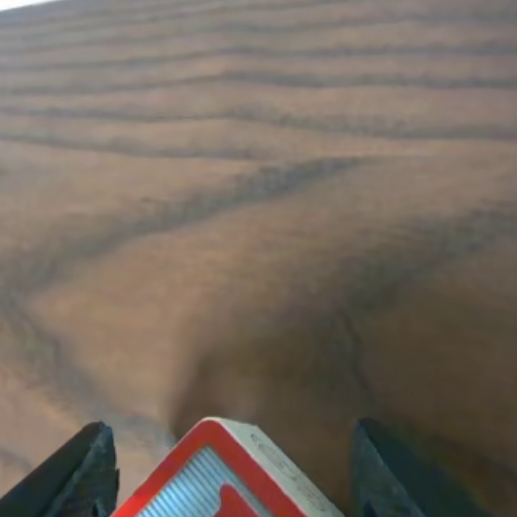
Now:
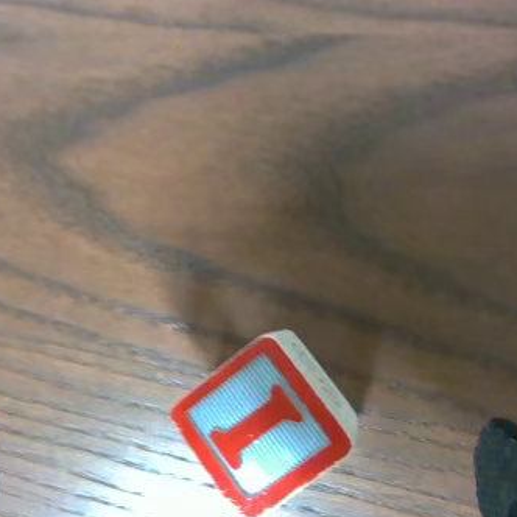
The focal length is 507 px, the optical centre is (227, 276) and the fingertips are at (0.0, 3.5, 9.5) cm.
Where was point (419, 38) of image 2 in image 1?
[447, 158]
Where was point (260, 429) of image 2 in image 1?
out of view
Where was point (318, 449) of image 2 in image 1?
out of view
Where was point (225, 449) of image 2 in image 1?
out of view
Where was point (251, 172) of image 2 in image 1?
[245, 323]
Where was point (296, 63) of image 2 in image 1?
[298, 191]
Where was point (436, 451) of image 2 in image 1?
out of view
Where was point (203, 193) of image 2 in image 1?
[187, 349]
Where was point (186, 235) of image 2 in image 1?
[165, 402]
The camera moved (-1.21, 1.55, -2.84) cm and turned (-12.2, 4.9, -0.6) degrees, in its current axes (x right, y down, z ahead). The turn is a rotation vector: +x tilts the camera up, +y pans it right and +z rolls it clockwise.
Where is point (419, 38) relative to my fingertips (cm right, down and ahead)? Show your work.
Match in image 1: (447, 158)
Lens distortion: small
Without the rotation = (447, 158) rotated by (12.2, -4.9, 0.6) degrees = (413, 45)
Disparity in y = 45 - 38 = 7 px, too small to triangulate
Estimated depth ≈ 13.2 cm
Right of the camera = (x - centre x) * depth / focal length = (419 - 227) * 13.2 / 507 = 5.0 cm
Down from the camera = (y - centre y) * depth / focal length = (38 - 276) * 13.2 / 507 = -6.2 cm
Offset = (right, down, depth) - fingertips = (5.0, -6.2, 13.2) - (0.0, 3.5, 9.5) = (5.0, -9.7, 3.7) cm
Is that point where the fingertips would close? no
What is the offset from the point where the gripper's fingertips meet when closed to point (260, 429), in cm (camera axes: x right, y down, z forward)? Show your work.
Match in image 1: out of view, so can't triangulate
Estimated depth ≈ 10.6 cm
Right of the camera = (x - centre x) * depth / focal length = (260 - 227) * 10.6 / 507 = 0.7 cm
Down from the camera = (y - centre y) * depth / focal length = (429 - 276) * 10.6 / 507 = 3.2 cm
Offset = (right, down, depth) - fingertips = (0.7, 3.2, 10.6) - (0.0, 3.5, 9.5) = (0.7, -0.3, 1.1) cm
Is that point where the fingertips would close? maybe
